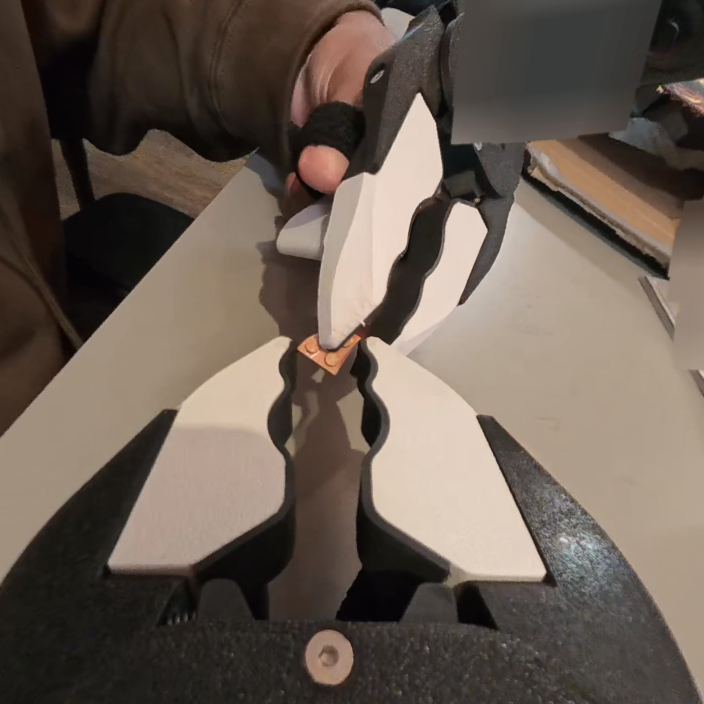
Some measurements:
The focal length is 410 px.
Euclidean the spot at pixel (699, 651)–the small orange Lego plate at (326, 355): 21.2 centimeters.
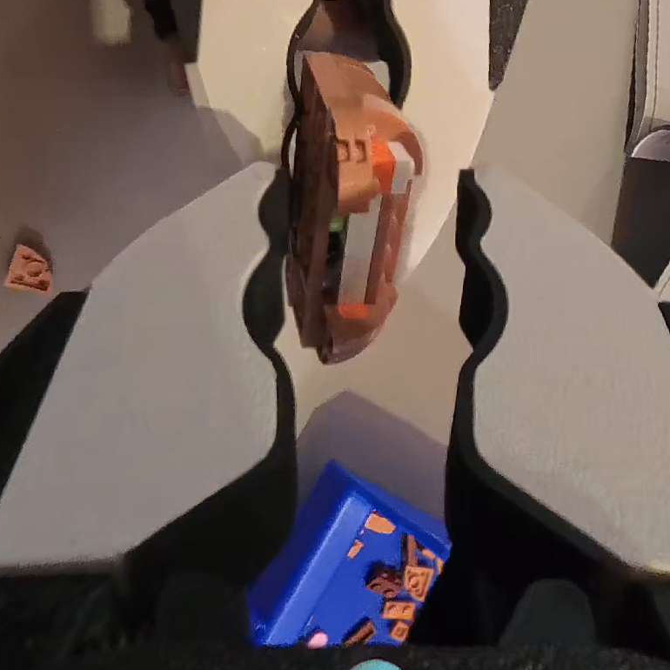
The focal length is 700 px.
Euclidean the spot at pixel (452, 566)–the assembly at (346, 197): 27.5 centimeters.
